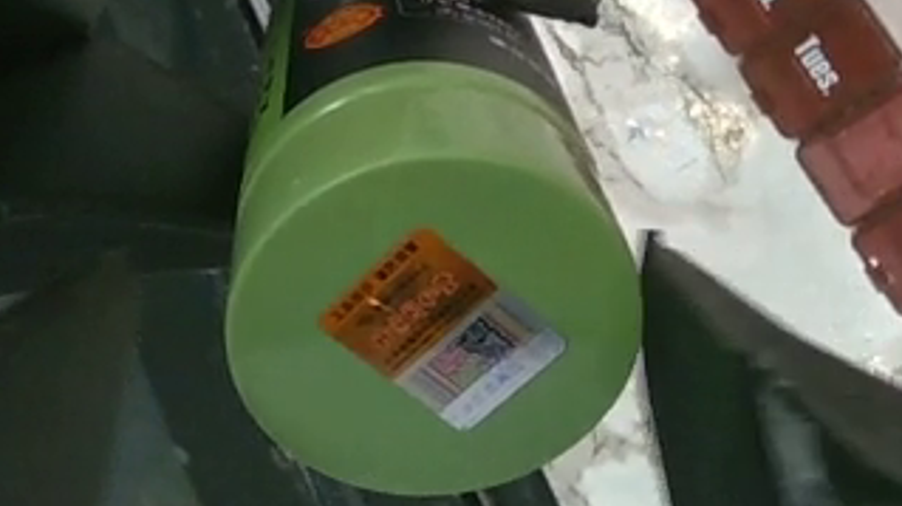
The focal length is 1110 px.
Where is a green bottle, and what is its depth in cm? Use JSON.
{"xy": [436, 286], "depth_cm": 12.5}
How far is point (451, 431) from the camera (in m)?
0.13
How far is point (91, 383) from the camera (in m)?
0.12
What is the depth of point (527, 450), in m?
0.14
